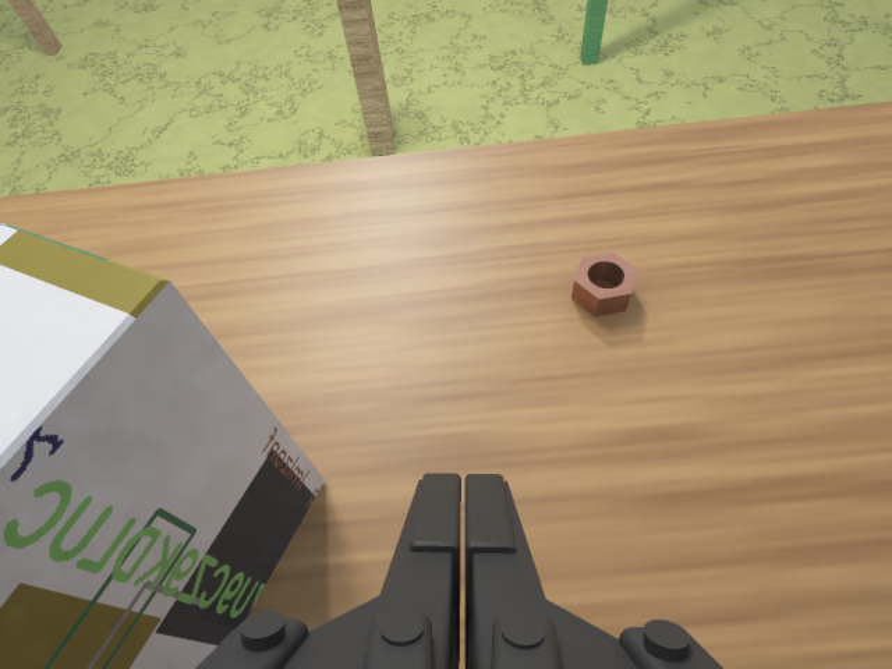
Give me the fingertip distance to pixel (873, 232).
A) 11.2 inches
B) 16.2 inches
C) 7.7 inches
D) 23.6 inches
C
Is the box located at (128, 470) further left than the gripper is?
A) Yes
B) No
A
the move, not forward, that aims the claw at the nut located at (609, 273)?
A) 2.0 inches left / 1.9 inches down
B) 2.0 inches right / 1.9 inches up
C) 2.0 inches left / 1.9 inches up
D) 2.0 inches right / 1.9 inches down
B
